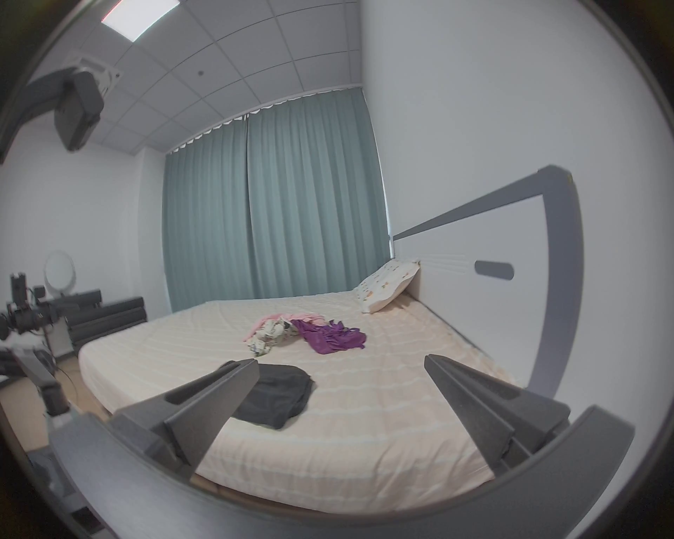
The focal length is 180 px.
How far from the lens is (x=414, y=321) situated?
0.793 metres

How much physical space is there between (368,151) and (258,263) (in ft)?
5.942

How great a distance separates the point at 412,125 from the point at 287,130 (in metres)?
1.820

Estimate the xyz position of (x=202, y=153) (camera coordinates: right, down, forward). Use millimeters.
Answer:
(-1965, -1706, 2013)

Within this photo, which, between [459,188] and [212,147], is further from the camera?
[212,147]

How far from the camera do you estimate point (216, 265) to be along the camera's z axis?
212.2 centimetres

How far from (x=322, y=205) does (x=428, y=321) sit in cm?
161.4

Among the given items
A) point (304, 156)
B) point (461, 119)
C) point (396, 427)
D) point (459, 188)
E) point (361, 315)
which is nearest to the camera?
point (396, 427)

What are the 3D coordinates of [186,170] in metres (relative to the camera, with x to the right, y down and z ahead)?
(-2.277, -1.508, 2.058)

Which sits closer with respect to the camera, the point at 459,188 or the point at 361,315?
the point at 459,188

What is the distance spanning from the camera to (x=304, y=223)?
1966mm

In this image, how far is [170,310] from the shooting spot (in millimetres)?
2264

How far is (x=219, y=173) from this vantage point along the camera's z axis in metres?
2.011

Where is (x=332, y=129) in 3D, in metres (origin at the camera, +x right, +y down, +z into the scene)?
(-0.041, -1.667, 1.830)

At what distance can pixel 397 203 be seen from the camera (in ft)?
4.448

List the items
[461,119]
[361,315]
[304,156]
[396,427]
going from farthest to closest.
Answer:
[304,156], [361,315], [461,119], [396,427]

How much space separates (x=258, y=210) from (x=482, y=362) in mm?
2296

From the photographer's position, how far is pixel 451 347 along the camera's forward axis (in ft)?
1.725

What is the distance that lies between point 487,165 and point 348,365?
68.1 cm

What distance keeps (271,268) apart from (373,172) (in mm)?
1587

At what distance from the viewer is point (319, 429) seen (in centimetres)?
30.1

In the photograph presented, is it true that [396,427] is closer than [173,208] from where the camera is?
Yes

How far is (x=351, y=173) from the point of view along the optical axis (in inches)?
73.70
